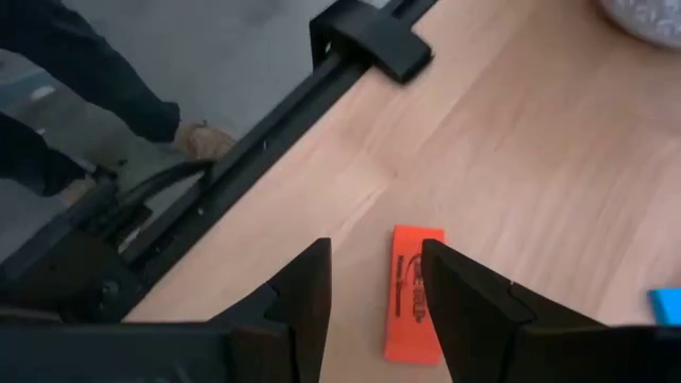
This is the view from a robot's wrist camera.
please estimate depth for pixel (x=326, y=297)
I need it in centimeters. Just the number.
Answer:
8.9
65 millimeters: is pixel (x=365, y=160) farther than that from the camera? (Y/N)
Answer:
Y.
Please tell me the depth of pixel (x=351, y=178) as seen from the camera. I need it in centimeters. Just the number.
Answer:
14.5
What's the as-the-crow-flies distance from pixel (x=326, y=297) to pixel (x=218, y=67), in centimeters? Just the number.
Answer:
110.4
